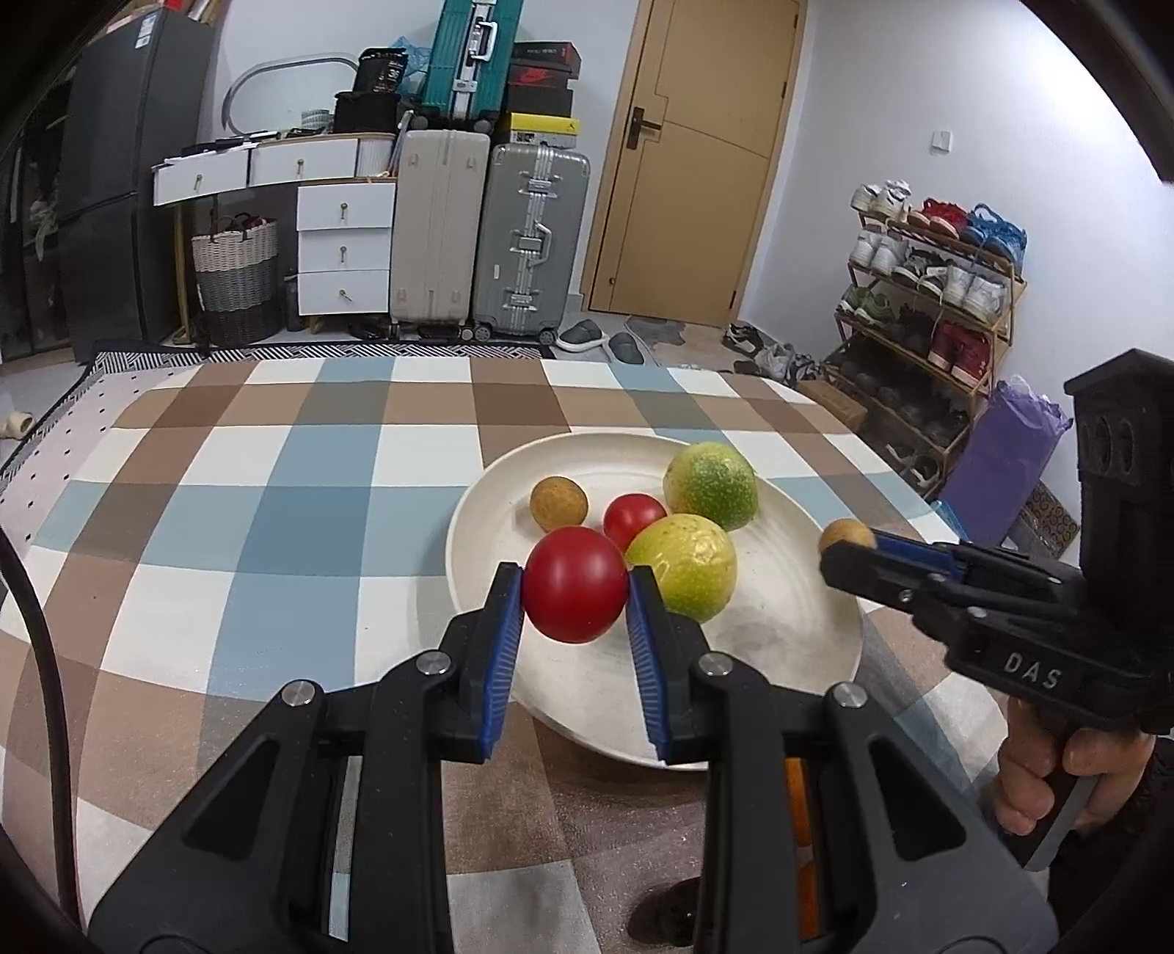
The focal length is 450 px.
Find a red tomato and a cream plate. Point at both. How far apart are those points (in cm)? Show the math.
Red tomato: pixel (574, 584), depth ≈ 11.3 cm
Cream plate: pixel (778, 632), depth ≈ 22.4 cm
Offset in the image plane ≈ 13.3 cm
Depth offset = 22.4 − 11.3 = 11.1 cm
Total distance = √(offset in the image plane² + depth offset²) = √(13.3² + 11.1²) = 17.3 cm
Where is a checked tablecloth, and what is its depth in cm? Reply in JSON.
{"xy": [294, 514], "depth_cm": 23.7}
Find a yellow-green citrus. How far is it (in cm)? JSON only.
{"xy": [690, 563], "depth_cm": 19.2}
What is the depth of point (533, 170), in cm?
148.9
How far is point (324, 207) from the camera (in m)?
1.34
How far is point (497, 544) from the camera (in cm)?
24.1
